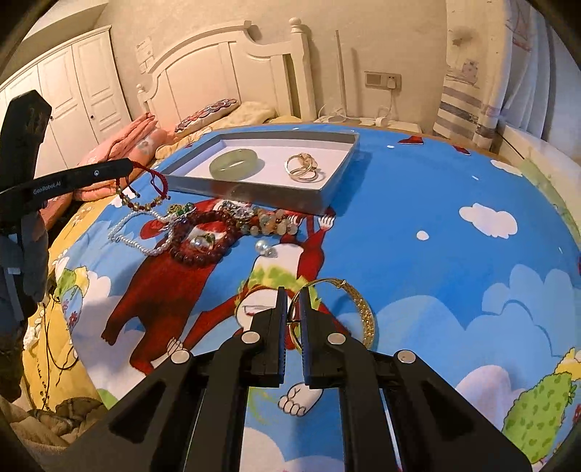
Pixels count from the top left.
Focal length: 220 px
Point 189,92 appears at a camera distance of 1.18 m.
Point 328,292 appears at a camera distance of 0.16 m.
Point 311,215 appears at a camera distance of 0.23 m.
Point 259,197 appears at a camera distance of 0.24 m.
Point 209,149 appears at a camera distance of 0.40 m.
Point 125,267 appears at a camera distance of 0.22 m.
